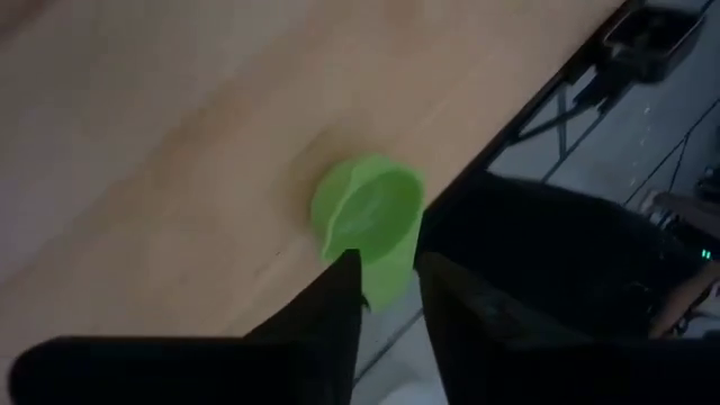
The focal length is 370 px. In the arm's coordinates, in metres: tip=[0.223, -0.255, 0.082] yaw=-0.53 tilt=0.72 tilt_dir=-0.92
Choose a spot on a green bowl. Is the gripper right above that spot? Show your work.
Green bowl: at (366, 209)
Spot straight below the gripper: (263, 163)
Offset right in the picture ~ 0.056 m
Offset up in the picture ~ -0.047 m
Picture right, in the arm's axes = (cos(yaw), sin(yaw)) = (cos(-0.53), sin(-0.53)) = (0.863, -0.506)
Picture up, in the arm's axes = (-sin(yaw), cos(yaw)) = (0.506, 0.863)
Move = offset right * picture right + offset up * picture up = 0.056 * (0.863, -0.506) + (-0.047) * (0.506, 0.863) = (0.025, -0.069) m
Goal = tip + move = (0.223, -0.255) + (0.025, -0.069) = (0.248, -0.324) m
Distance to move = sqrt(0.025**2 + (-0.069)**2) = 0.073 m
Lined up (within 0.02 m)? 0.073 >= 0.02, so no
